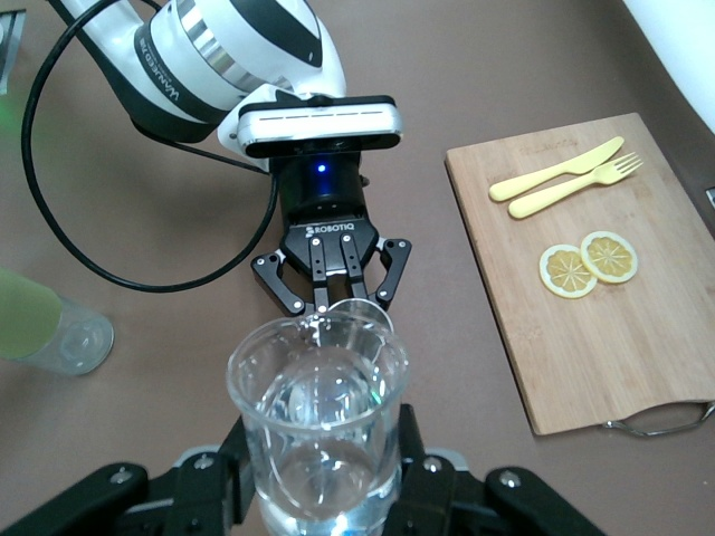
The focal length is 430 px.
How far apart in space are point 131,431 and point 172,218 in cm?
24.9

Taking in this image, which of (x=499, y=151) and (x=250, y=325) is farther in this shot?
(x=499, y=151)

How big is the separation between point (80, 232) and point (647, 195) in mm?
670

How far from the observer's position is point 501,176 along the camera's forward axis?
495mm

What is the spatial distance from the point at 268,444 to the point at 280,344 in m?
0.035

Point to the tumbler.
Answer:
(320, 413)

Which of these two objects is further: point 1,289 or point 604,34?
point 604,34

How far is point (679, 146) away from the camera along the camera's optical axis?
507 mm

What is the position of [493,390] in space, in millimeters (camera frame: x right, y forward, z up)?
(130, 421, -118)

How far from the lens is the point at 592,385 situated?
39.8cm

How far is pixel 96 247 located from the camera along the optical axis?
527 mm

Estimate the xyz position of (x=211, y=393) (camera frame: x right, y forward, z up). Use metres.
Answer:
(-0.153, 0.444, -0.128)

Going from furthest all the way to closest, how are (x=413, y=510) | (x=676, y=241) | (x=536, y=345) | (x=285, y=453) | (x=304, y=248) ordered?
(x=676, y=241)
(x=536, y=345)
(x=304, y=248)
(x=285, y=453)
(x=413, y=510)

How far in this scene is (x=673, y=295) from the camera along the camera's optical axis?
1.393 feet

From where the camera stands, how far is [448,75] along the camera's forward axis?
588 millimetres

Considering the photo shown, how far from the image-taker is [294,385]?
0.484 feet

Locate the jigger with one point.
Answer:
(361,312)

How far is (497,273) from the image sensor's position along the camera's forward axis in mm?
450

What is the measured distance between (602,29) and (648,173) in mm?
256
